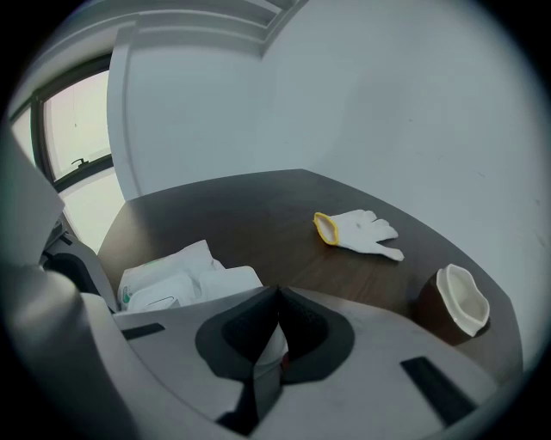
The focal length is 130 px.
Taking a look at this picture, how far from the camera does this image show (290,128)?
0.724 m

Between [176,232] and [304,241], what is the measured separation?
0.762 ft

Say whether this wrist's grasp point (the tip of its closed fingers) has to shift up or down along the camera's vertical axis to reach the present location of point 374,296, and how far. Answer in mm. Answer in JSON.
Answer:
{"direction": "down", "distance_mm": 46}

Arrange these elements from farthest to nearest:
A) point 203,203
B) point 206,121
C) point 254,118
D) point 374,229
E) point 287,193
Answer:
point 254,118 → point 206,121 → point 287,193 → point 203,203 → point 374,229

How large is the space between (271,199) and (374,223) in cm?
26.7

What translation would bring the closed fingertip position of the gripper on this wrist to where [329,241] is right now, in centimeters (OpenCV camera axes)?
(9.1, -2.0, 9.5)

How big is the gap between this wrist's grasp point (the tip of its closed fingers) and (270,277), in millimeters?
52

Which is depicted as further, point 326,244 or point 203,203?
point 203,203

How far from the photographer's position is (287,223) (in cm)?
25.4

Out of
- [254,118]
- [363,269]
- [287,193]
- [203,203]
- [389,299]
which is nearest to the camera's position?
[389,299]

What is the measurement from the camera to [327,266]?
6.83 inches

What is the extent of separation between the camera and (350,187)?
0.522 metres

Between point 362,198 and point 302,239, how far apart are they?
14.44 inches

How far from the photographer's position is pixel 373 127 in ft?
1.270

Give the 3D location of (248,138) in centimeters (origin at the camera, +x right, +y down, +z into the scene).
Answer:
(-18.2, -52.2, 72.6)

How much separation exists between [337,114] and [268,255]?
2.279ft

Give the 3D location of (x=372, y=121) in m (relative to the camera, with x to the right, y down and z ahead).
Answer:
(0.384, -0.407, 0.379)

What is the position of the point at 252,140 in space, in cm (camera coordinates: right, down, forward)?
(-15.8, -51.9, 74.4)

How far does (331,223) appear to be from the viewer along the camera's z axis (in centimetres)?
20.4

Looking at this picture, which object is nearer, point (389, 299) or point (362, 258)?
point (389, 299)

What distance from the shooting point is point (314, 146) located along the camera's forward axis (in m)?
0.637

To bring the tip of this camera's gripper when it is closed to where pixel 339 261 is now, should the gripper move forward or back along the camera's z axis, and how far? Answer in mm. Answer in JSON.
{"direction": "forward", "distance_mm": 75}

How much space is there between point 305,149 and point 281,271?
0.734 metres

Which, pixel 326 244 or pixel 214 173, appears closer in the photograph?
pixel 326 244

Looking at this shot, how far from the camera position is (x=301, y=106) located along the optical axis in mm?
606

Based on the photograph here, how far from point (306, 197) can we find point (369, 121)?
17.56 inches

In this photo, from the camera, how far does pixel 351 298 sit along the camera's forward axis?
0.134 meters
